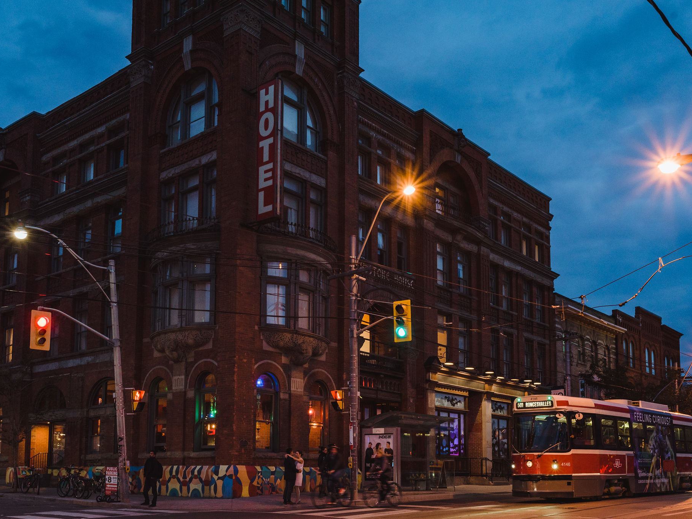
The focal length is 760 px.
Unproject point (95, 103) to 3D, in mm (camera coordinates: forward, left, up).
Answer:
(38116, 12591, 7834)

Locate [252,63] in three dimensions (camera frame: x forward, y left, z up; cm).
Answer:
(3163, 390, 818)

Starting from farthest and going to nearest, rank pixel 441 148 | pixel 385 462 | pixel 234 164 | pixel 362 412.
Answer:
pixel 441 148 > pixel 362 412 > pixel 234 164 > pixel 385 462

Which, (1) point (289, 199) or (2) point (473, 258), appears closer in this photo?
(1) point (289, 199)

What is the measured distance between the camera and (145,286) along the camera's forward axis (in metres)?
33.4

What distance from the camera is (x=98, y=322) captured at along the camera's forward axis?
118 feet

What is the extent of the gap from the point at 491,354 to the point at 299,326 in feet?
64.0

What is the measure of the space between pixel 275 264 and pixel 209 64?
30.1 feet

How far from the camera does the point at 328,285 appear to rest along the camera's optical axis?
106 ft

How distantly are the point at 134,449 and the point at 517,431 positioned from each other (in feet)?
51.5

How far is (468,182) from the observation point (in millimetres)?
46306

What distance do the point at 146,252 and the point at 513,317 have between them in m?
26.1

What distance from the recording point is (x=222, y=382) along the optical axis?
28.7 metres

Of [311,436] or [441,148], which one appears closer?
[311,436]

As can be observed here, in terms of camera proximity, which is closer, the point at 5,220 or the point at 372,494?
the point at 372,494

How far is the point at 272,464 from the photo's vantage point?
29382 mm

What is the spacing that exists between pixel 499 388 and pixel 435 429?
7.46m

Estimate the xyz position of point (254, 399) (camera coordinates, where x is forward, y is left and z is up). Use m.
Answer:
(29.13, 3.50, -5.38)

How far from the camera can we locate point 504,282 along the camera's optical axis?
50.3m

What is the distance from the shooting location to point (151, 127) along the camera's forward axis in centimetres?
3460

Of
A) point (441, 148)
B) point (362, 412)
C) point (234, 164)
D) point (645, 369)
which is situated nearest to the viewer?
point (234, 164)

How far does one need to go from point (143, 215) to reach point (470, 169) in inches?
827

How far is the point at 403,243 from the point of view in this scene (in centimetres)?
4070
